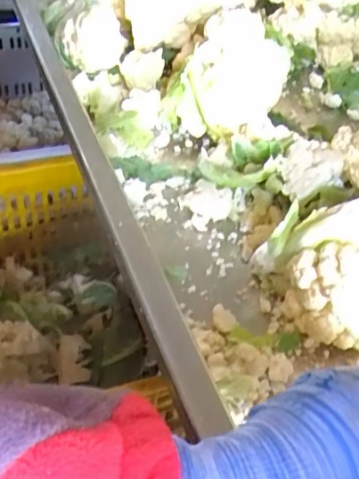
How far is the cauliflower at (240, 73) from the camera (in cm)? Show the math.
Edges: (235, 8), (234, 133)
Actual size ≈ 11.7 cm
Size in the image = sqrt((235 - 234)^2 + (133 - 8)^2) = 125 px
Focal length ≈ 550 px
Distance from the camera = focal length * actual size / size in the image = 550 * 11.7 / 125 = 51.5 cm
